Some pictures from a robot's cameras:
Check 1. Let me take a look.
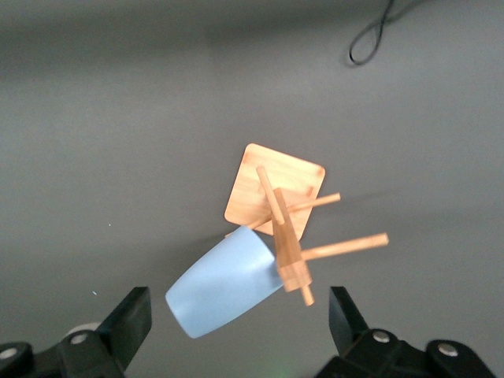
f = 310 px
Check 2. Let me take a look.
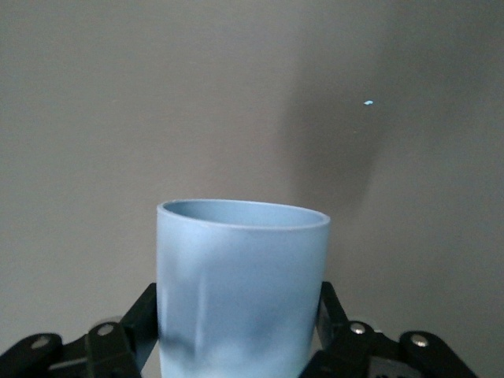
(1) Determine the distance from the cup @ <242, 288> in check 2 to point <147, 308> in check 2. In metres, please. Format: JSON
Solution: {"answer_m": 0.050}
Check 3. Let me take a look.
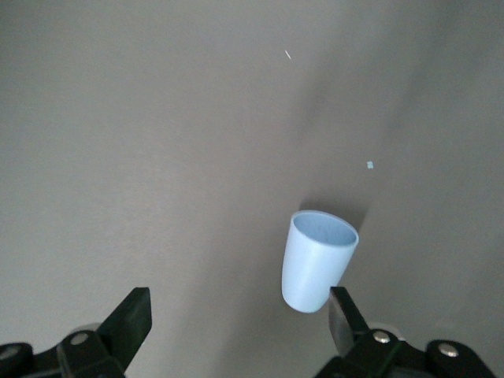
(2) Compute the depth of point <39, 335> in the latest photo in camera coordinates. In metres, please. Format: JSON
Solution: {"answer_m": 0.445}
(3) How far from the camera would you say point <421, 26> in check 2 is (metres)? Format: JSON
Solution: {"answer_m": 0.260}
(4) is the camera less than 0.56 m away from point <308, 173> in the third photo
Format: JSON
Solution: {"answer": true}
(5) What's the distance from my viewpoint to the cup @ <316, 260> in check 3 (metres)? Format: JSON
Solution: {"answer_m": 0.312}
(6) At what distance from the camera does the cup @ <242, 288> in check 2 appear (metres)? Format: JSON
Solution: {"answer_m": 0.108}
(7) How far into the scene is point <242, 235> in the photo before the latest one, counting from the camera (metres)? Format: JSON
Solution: {"answer_m": 0.103}
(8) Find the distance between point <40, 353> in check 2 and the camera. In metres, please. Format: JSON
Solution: {"answer_m": 0.097}
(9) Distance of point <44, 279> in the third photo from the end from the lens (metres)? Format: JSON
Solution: {"answer_m": 0.651}
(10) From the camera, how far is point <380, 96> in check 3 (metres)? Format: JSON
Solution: {"answer_m": 0.344}
